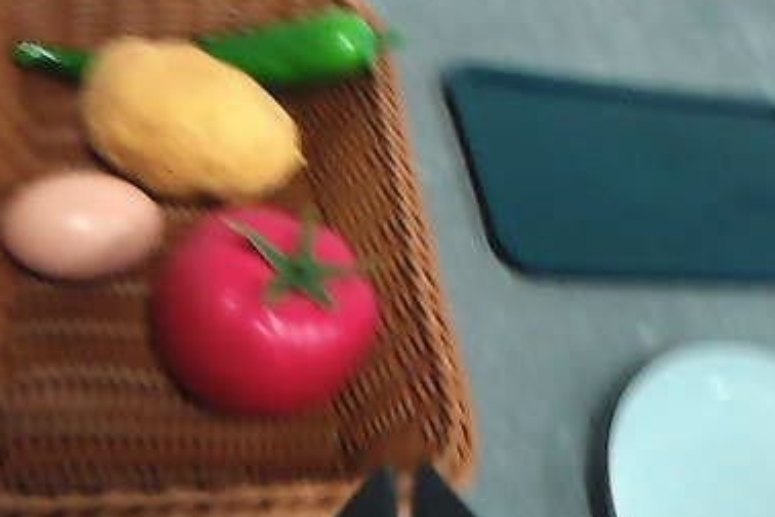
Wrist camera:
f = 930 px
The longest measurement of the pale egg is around 61 mm.
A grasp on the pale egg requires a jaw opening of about 43 mm.
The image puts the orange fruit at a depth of 384 mm.
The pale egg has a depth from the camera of 357 mm.
